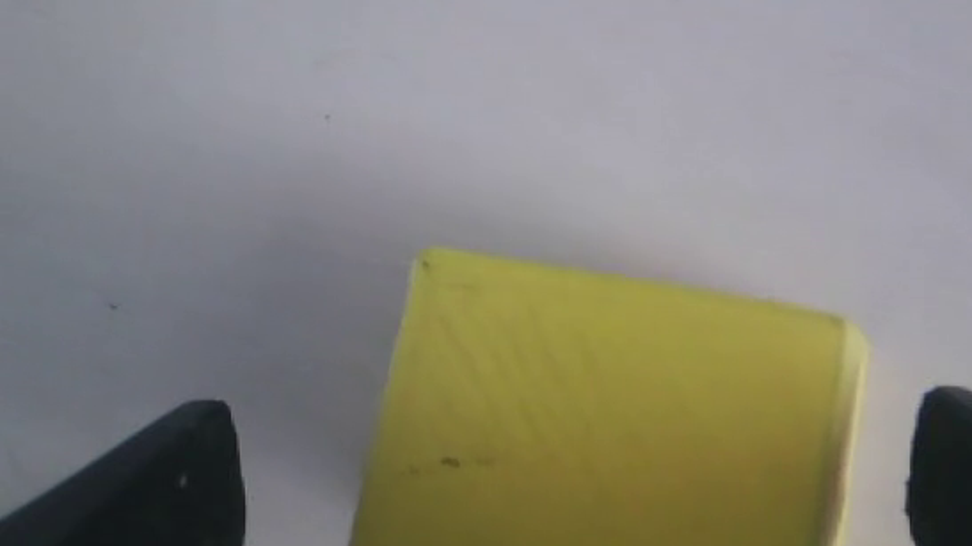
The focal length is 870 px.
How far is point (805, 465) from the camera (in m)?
0.099
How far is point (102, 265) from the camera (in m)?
0.225
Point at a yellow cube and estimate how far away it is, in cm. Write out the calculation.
Position in the image: (606, 484)
Edge pixels: (370, 460), (839, 527)
Size in pixels = sqrt((839 - 370)**2 + (527 - 460)**2) = 474 px
Actual size ~ 6.0 cm
Distance from the camera = focal length * actual size / size in pixels = 870 * 6.0 / 474 = 11.0 cm
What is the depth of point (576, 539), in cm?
10.7
